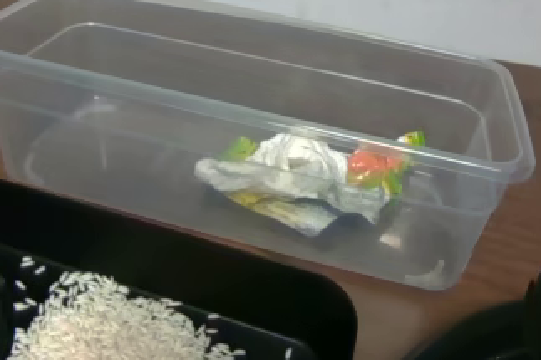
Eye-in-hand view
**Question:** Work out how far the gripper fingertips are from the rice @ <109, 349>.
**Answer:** 0.204 m.

